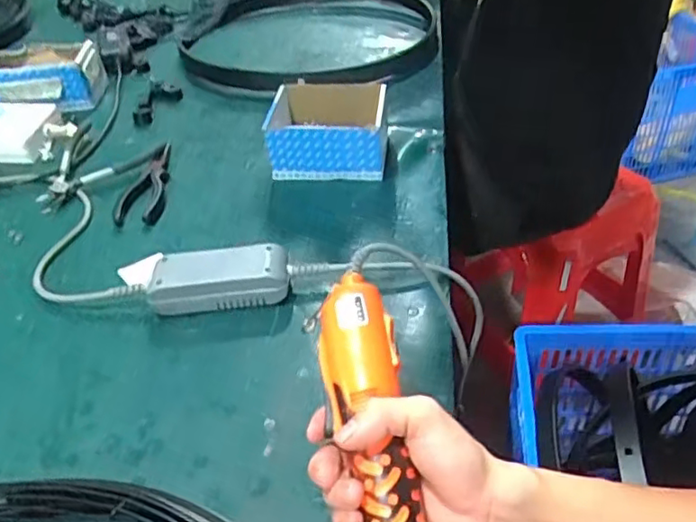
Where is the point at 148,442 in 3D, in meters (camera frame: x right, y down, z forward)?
(-0.150, 0.136, 0.472)

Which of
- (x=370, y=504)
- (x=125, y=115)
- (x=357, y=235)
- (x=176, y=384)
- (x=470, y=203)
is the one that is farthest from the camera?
(x=470, y=203)

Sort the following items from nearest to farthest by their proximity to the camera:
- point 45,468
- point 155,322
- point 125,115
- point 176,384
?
point 45,468
point 176,384
point 155,322
point 125,115

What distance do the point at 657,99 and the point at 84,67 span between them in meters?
1.370

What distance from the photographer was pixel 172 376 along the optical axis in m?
0.526

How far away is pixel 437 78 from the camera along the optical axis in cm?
92.4

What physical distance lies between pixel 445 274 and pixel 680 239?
53.86 inches

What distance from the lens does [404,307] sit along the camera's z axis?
0.553 meters

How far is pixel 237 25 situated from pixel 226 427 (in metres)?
0.869

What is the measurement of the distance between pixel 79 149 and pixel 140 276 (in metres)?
0.278

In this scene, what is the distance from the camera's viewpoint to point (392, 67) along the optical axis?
90.2cm

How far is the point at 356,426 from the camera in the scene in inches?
14.15

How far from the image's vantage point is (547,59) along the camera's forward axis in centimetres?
81.4

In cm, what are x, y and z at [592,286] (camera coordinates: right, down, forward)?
(55.3, 5.8, 134.7)

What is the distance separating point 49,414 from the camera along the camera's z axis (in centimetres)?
50.2

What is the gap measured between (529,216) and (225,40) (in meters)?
0.690

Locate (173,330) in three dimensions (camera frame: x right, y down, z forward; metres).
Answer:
(-0.157, 0.063, 0.566)

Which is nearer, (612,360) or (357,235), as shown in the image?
(357,235)

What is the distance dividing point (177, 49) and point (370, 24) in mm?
357

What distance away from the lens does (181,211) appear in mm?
699

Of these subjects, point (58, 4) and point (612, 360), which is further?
point (58, 4)

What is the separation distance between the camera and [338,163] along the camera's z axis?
70.3 cm

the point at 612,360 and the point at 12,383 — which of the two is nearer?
the point at 12,383
